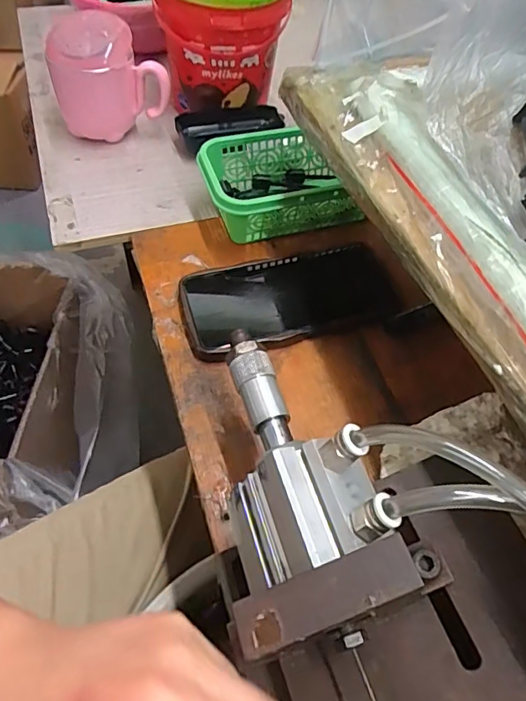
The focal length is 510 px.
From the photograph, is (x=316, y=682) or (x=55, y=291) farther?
(x=55, y=291)

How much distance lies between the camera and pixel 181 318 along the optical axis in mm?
390

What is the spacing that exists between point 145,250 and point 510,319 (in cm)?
30.2

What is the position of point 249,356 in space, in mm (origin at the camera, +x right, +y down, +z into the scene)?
(-7, 2, 287)

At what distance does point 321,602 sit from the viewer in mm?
199

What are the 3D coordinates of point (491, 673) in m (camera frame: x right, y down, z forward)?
(0.099, 0.138, 0.236)

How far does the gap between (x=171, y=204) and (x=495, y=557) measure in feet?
1.216

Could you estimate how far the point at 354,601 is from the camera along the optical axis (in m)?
0.196

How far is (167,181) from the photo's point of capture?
483 mm

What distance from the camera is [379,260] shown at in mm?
431

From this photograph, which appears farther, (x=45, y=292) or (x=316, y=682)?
(x=45, y=292)

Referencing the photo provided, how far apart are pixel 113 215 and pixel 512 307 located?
0.350m

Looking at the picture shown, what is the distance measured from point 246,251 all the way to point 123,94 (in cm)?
21.6

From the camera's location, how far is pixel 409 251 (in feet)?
0.856

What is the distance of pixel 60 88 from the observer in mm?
472

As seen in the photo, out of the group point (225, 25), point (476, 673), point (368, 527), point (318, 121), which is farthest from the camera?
point (225, 25)

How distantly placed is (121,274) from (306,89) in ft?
3.473

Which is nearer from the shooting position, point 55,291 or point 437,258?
point 437,258

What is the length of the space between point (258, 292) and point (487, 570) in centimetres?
29.3

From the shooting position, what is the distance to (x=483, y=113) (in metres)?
0.281

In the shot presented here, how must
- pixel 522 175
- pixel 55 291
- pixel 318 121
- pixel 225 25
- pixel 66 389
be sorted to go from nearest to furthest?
1. pixel 522 175
2. pixel 318 121
3. pixel 225 25
4. pixel 66 389
5. pixel 55 291

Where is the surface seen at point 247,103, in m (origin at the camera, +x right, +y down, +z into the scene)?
(-0.016, -0.261, 0.515)

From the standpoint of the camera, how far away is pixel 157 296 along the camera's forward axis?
0.401 metres
